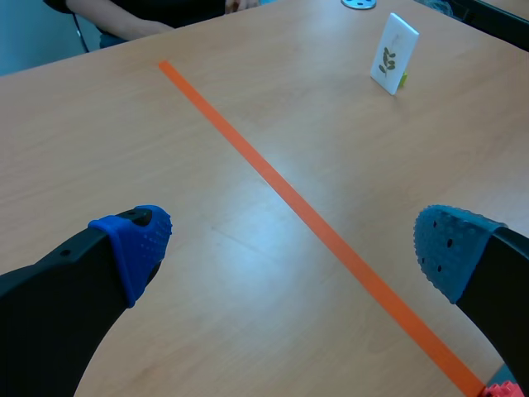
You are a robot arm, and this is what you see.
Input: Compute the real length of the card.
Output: 9.4cm
